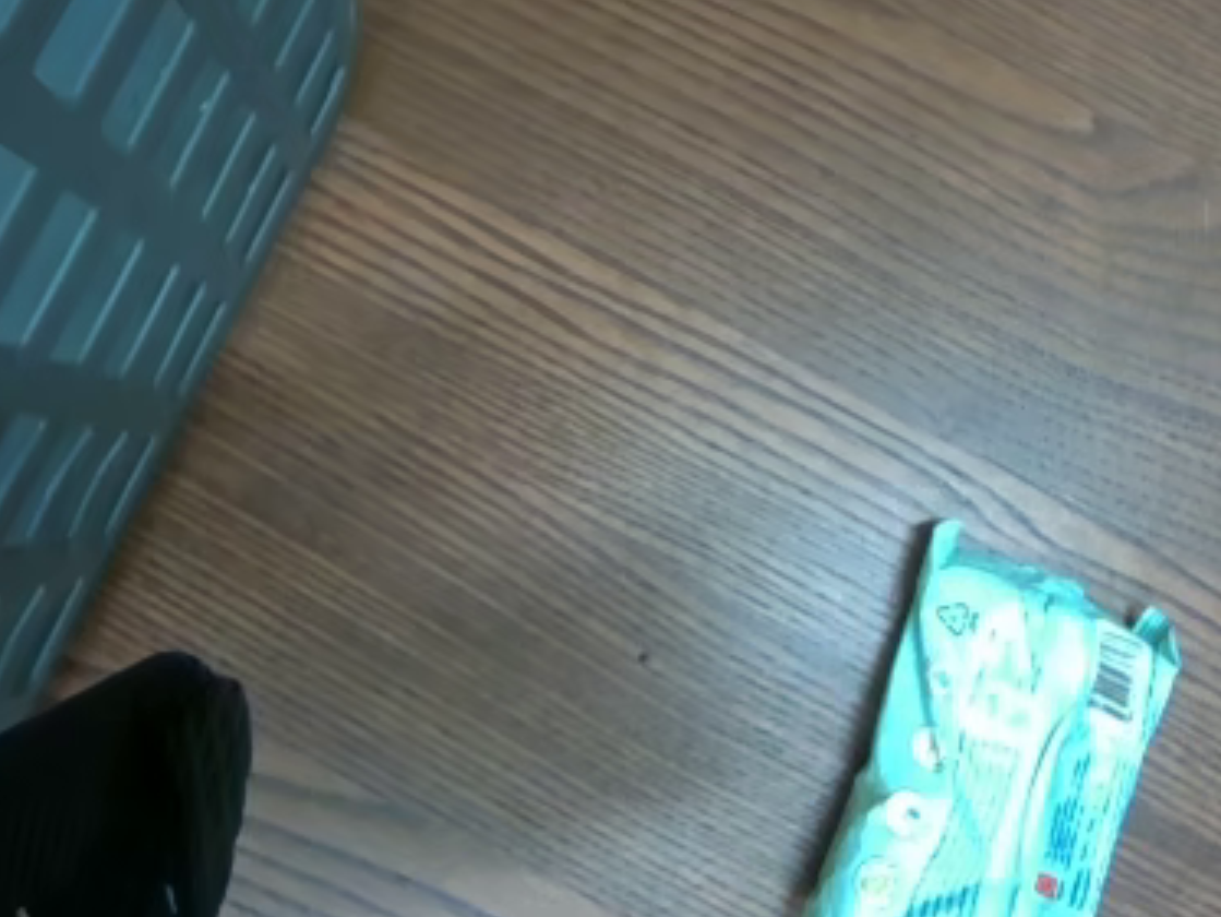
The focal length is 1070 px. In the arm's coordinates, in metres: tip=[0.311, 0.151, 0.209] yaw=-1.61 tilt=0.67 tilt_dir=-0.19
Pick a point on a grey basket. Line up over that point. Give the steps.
Grey basket: pixel (21, 18)
Spot straight below the gripper: (638, 611)
Offset right in the image ≈ -0.091 m
Offset up in the image ≈ 0.084 m
Image right, in the arm's axes = (cos(yaw), sin(yaw)) = (cos(-1.61), sin(-1.61)) = (-0.039, -0.999)
Image up, in the arm's axes = (-sin(yaw), cos(yaw)) = (0.999, -0.039)
Move = offset right × image right + offset up × image up = -0.091 × (-0.039, -0.999) + 0.084 × (0.999, -0.039) = (0.087, 0.088) m
Target = tip + move = (0.311, 0.151) + (0.087, 0.088) = (0.398, 0.239) m
Distance to move = √(0.087² + 0.088²) = 0.124 m
Lined up before the move (within 0.02 m)? 0.124 ≥ 0.02, so no
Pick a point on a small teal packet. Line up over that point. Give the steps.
Small teal packet: pixel (1026, 702)
Spot straight below the gripper: (638, 611)
Offset right in the image ≈ 0.106 m
Offset up in the image ≈ -0.023 m
Image right, in the arm's axes = (cos(yaw), sin(yaw)) = (cos(-1.61), sin(-1.61)) = (-0.039, -0.999)
Image up, in the arm's axes = (-sin(yaw), cos(yaw)) = (0.999, -0.039)
Move = offset right × image right + offset up × image up = 0.106 × (-0.039, -0.999) + (-0.023) × (0.999, -0.039) = (-0.027, -0.105) m
Target = tip + move = (0.311, 0.151) + (-0.027, -0.105) = (0.284, 0.046) m
Distance to move = √((-0.027)² + (-0.105)²) = 0.108 m
Lined up before the move (within 0.02 m)? 0.108 ≥ 0.02, so no
